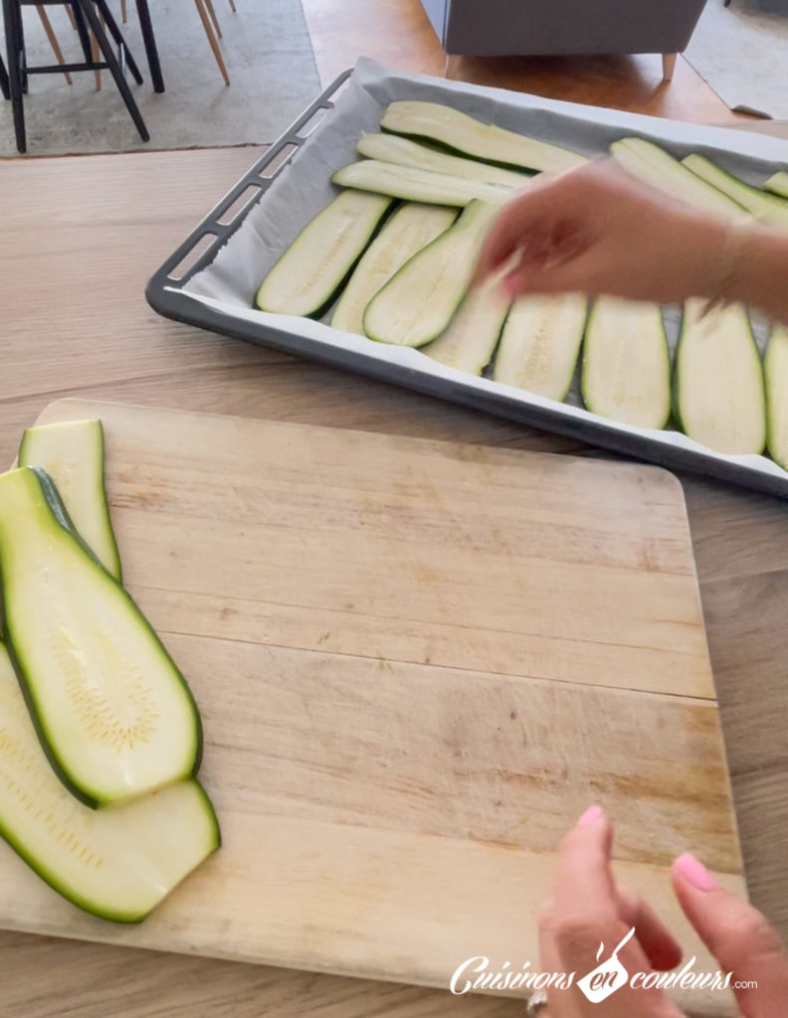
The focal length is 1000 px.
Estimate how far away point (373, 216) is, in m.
0.66
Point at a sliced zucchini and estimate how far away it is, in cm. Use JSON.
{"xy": [474, 136], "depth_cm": 73.0}
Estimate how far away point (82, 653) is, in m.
0.39
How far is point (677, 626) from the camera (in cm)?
43.3
